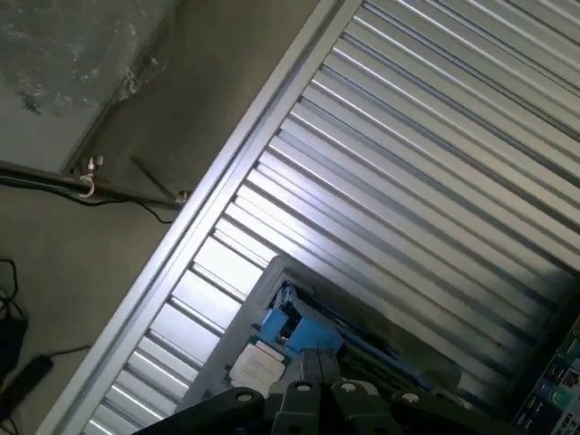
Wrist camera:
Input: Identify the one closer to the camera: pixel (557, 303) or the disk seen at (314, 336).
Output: disk seen at (314, 336)
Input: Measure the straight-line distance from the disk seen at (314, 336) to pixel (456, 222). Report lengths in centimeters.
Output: 22.9
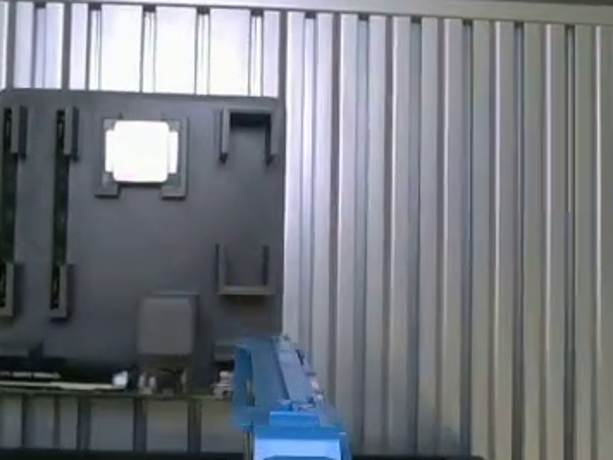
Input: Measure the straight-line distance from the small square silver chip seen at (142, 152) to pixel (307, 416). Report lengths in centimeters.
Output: 34.2
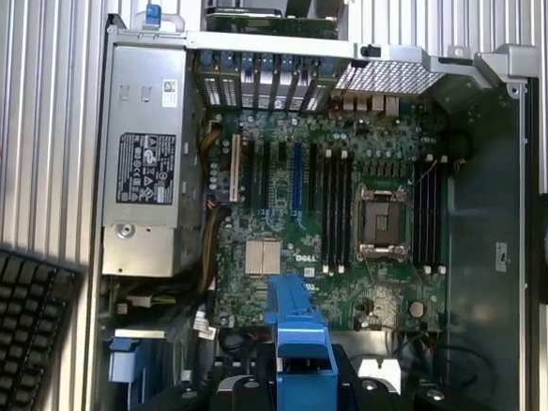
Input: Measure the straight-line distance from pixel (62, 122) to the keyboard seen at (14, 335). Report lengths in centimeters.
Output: 27.8
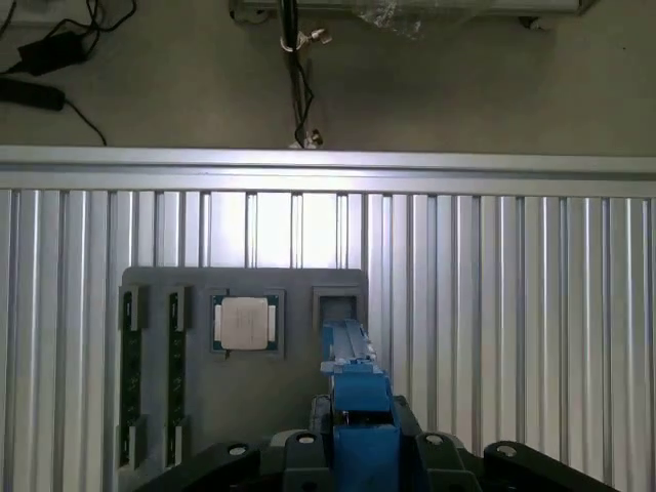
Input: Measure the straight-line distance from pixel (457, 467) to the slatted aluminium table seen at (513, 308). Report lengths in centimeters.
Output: 29.2
